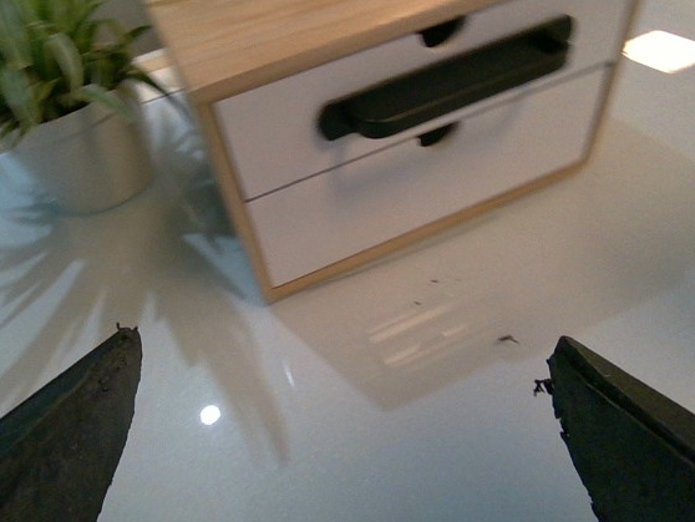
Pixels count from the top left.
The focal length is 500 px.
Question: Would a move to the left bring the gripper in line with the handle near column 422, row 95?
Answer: No

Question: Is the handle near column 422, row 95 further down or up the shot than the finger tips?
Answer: Up

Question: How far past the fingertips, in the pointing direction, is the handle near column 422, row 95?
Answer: About 25.2 cm

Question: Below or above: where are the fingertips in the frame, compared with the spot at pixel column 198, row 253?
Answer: Below

